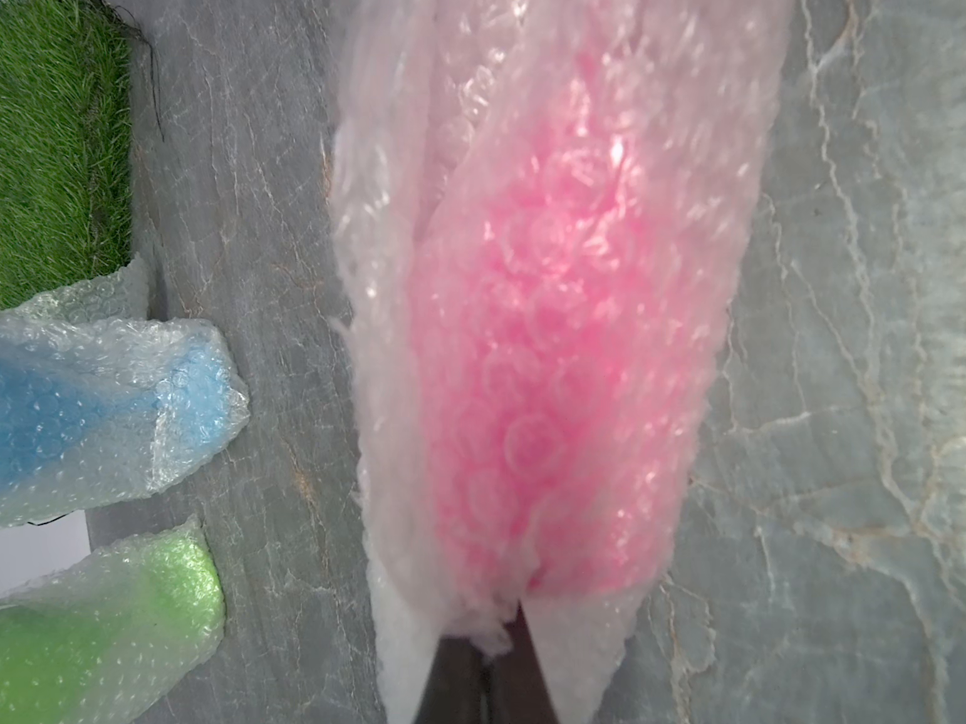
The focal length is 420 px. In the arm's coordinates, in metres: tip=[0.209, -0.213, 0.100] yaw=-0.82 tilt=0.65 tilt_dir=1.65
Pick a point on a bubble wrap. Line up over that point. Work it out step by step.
Bubble wrap: at (29, 420)
Spot straight below the gripper: (588, 483)
Gap right in the image ≈ -0.257 m
Gap up in the image ≈ 0.017 m
Image right, in the arm's axes = (cos(yaw), sin(yaw)) = (cos(-0.82), sin(-0.82)) = (0.682, -0.731)
Image up, in the arm's axes = (-sin(yaw), cos(yaw)) = (0.731, 0.682)
Move = gap right × image right + gap up × image up = -0.257 × (0.682, -0.731) + 0.017 × (0.731, 0.682) = (-0.163, 0.199) m
New position = tip + move = (0.209, -0.213) + (-0.163, 0.199) = (0.046, -0.014) m
Length of the move = √((-0.163)² + 0.199²) = 0.257 m
Lined up before the move (within 0.02 m)? 0.257 ≥ 0.02, so no
